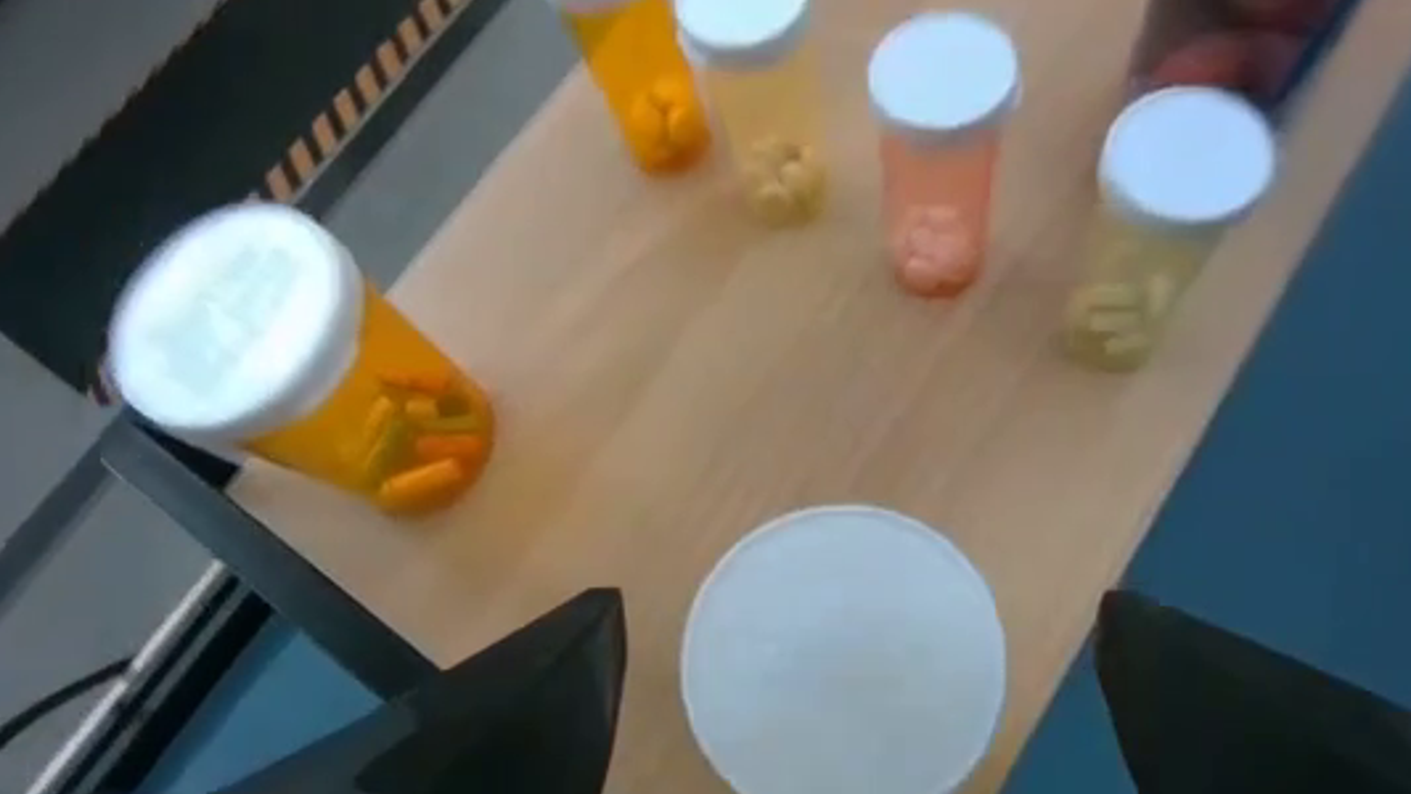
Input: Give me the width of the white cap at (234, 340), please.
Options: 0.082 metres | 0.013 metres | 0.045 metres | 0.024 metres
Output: 0.045 metres
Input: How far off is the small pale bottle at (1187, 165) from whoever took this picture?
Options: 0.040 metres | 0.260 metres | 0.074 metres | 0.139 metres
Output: 0.139 metres
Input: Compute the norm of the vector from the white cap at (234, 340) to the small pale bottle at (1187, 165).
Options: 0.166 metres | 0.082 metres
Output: 0.166 metres
